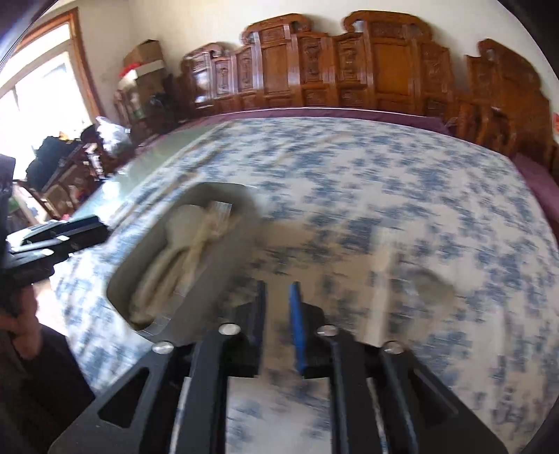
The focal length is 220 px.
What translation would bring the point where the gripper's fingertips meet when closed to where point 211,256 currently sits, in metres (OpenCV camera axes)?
(-0.064, -0.017, 0.065)

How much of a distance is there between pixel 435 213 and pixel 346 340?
10.79 inches

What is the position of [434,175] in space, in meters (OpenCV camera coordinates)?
(0.281, -0.108, 0.302)

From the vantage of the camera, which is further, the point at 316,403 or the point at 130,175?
the point at 130,175

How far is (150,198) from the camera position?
422 mm

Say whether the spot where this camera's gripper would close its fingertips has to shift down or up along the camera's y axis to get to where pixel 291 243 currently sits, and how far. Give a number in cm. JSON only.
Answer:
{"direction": "up", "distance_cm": 2.7}

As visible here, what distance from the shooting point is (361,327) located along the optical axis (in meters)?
0.172

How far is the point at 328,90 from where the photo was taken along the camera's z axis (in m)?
1.027

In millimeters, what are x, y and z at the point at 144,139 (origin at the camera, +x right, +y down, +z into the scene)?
(-1130, -816, 1428)

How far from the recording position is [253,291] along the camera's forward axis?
0.221 metres

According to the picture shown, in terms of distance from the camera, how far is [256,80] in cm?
118.6

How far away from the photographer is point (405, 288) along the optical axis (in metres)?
0.187

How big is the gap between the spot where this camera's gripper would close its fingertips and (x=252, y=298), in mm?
94

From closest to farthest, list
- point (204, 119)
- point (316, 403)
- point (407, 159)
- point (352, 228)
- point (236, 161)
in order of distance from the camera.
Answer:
point (316, 403) → point (352, 228) → point (407, 159) → point (236, 161) → point (204, 119)

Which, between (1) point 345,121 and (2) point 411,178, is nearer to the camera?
(2) point 411,178

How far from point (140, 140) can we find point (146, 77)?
2.086ft

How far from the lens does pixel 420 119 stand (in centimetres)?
79.2

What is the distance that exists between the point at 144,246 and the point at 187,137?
0.641 meters

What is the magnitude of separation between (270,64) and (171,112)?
102.5 cm

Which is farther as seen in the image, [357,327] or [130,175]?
[130,175]

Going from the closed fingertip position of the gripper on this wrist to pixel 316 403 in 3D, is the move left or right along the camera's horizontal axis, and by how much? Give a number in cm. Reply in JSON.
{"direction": "right", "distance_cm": 3.0}

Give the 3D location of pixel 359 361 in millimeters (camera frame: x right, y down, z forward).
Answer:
(26, 40, 57)

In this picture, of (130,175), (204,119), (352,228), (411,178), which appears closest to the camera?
(352,228)

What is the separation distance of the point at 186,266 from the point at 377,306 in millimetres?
223

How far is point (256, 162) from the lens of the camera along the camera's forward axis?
425mm

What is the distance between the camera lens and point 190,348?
70 millimetres

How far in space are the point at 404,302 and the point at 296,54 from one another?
1.414 m
